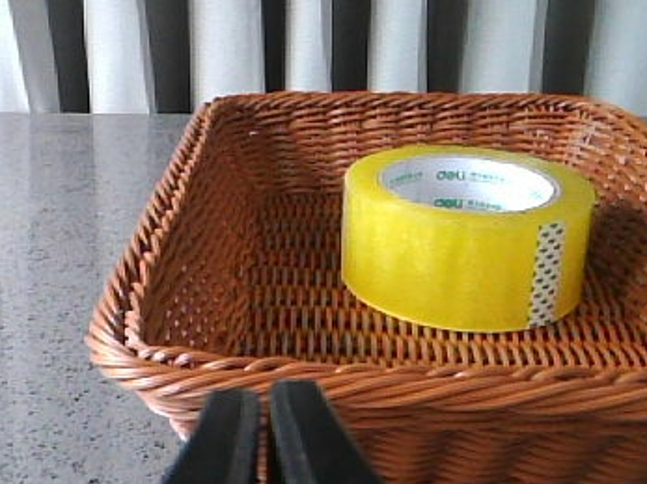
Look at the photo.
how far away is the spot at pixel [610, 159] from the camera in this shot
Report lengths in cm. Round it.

50

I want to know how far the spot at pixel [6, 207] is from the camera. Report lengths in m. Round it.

0.56

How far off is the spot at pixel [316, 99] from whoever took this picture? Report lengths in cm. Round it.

55

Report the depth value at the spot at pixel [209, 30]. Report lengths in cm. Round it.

75

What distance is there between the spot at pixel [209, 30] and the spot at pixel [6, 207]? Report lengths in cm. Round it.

27

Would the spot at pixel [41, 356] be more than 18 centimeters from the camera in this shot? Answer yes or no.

Yes.

